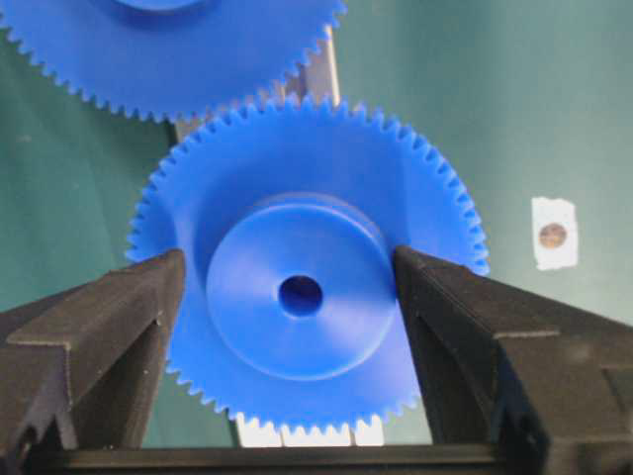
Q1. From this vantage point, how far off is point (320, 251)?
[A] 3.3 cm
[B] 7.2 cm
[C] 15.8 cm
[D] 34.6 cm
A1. [C] 15.8 cm

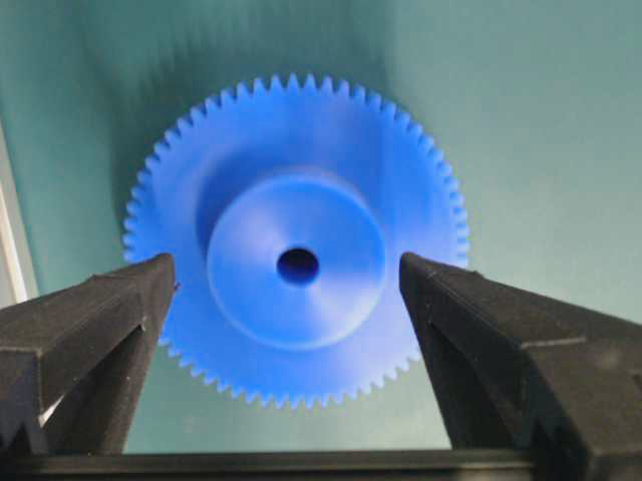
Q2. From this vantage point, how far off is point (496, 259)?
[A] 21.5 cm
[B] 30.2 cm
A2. [A] 21.5 cm

